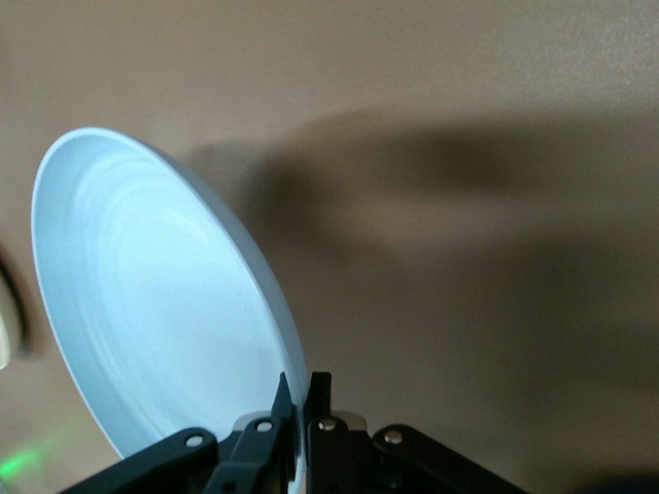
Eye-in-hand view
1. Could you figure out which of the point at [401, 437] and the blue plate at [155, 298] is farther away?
the blue plate at [155, 298]
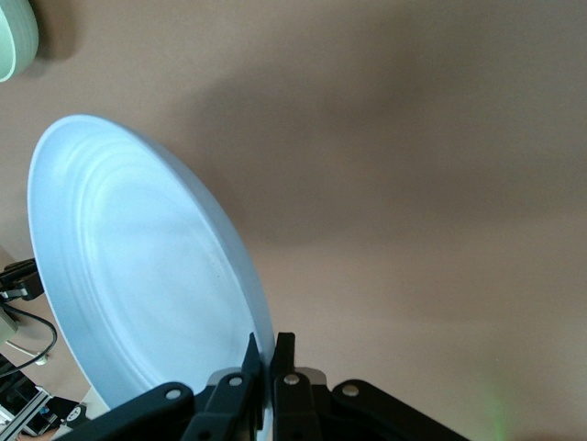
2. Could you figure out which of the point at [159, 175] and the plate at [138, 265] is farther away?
the plate at [138, 265]
